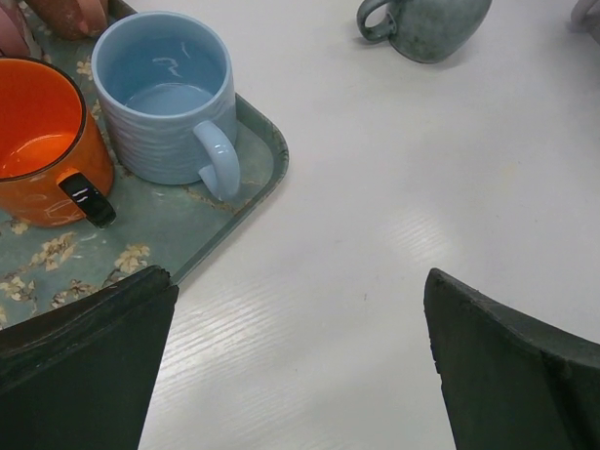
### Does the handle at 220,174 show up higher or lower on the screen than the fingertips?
Higher.

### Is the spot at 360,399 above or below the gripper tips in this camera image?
Below.

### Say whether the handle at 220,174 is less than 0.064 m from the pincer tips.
No.

